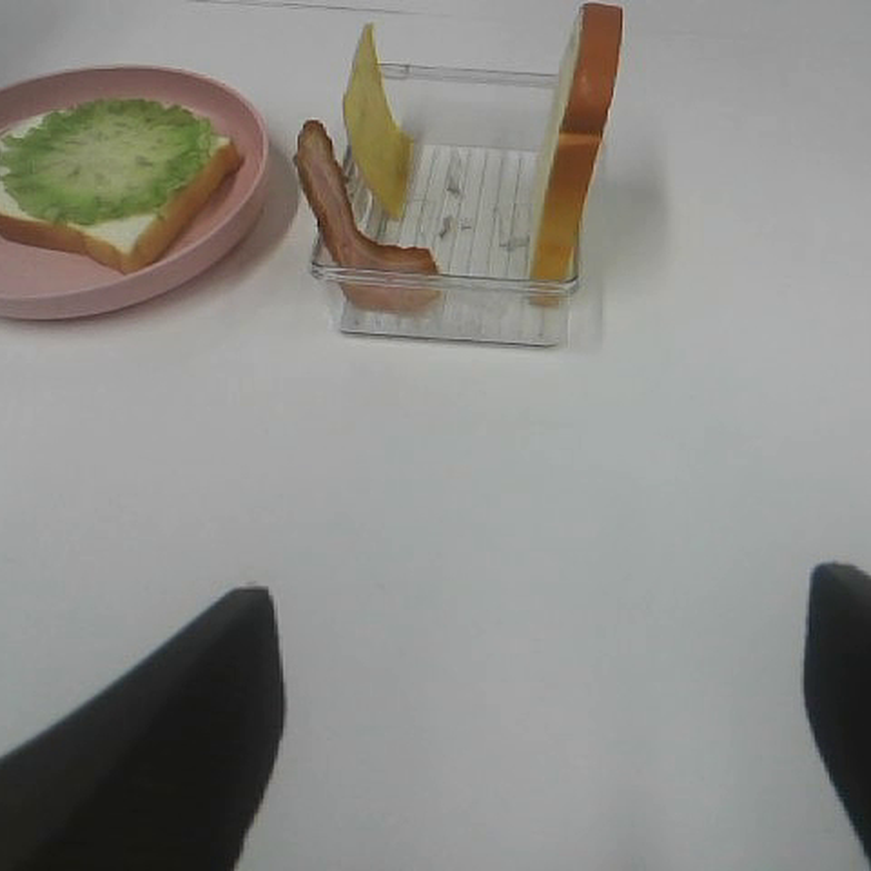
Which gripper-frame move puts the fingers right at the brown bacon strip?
left: 9 centimetres, then up: 2 centimetres, then forward: 35 centimetres
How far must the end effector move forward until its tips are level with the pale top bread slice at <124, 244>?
38 centimetres
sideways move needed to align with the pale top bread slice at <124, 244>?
left: 20 centimetres
